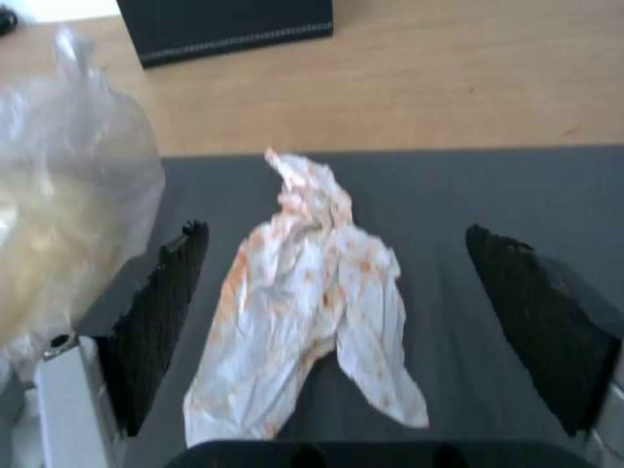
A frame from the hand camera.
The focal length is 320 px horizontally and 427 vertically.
the spot at pixel <435, 168> or the crumpled tissue @ <305, 305> farther away: The spot at pixel <435, 168>.
sensor-to-spot at pixel <595, 267> distance: 14 centimeters.
farther item, the spot at pixel <236, 151> vs the spot at pixel <528, 234>: The spot at pixel <236, 151>.
camera-to-spot at pixel <99, 125> distance: 13 centimeters.
